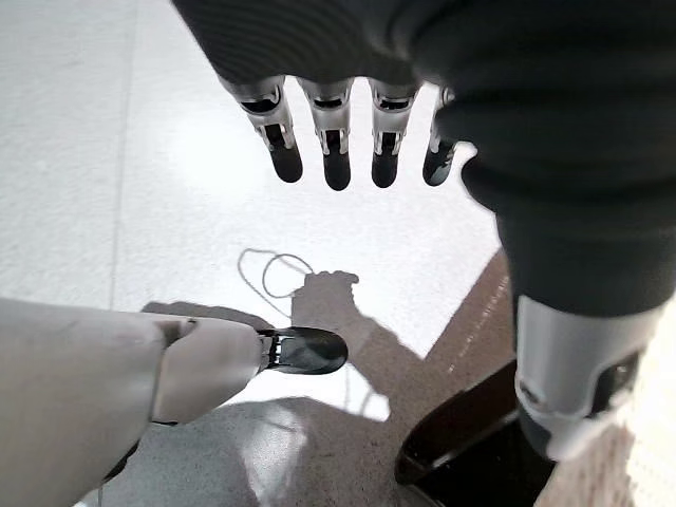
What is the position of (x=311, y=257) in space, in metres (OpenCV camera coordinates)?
(-0.057, -0.025, 0.546)

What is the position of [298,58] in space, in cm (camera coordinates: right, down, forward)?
(-1.1, -5.1, 7.9)

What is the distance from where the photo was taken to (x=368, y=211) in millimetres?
577

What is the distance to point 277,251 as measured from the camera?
1.764ft

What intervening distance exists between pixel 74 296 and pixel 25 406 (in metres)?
0.414

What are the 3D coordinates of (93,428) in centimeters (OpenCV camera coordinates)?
(-12.9, 8.0, 17.0)

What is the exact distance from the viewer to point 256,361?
33.4 cm

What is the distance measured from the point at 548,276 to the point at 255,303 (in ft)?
1.604

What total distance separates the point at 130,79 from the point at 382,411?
68.5cm

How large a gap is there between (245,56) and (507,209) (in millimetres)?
70

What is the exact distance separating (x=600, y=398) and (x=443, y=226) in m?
0.538

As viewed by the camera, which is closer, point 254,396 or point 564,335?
point 564,335

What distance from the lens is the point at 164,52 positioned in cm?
57.6

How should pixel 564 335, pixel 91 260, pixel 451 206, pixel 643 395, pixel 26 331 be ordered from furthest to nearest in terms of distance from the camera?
pixel 451 206 → pixel 91 260 → pixel 643 395 → pixel 26 331 → pixel 564 335

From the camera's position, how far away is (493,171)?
0.207 feet

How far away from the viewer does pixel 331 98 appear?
0.136 metres

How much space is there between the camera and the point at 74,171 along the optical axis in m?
0.510

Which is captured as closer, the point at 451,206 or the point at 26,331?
the point at 26,331

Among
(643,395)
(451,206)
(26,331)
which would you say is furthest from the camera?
(451,206)

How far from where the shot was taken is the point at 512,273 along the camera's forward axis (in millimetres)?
75

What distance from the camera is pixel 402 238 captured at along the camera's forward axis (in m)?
0.578

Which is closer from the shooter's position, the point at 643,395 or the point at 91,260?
the point at 643,395
